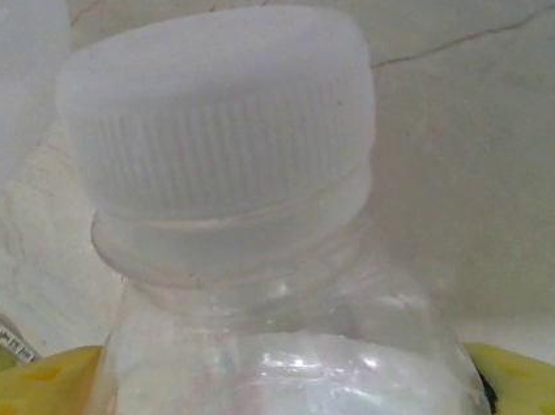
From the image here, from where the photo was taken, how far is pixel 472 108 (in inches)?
3.27

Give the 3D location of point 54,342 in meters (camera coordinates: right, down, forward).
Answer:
(-0.065, 0.039, 0.150)

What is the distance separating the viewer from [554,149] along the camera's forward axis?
0.270ft

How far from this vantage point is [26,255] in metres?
0.146

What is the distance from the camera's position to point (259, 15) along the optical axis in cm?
8.3

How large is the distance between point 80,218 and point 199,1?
6.7cm

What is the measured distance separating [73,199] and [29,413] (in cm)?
6.8

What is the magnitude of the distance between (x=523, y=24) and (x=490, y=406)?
56mm

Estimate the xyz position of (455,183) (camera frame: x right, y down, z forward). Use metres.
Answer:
(0.031, -0.004, 0.091)

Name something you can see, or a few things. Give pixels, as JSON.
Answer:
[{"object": "white-capped clear bottle", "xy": [238, 138]}]

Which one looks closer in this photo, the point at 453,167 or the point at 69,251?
the point at 453,167

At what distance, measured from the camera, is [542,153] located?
0.083m

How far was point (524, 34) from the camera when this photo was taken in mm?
75

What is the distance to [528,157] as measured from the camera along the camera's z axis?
0.276ft

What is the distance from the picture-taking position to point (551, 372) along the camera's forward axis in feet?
0.259

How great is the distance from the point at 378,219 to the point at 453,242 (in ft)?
0.048

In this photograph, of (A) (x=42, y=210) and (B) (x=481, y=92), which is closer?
(B) (x=481, y=92)

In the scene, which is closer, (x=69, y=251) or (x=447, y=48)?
(x=447, y=48)
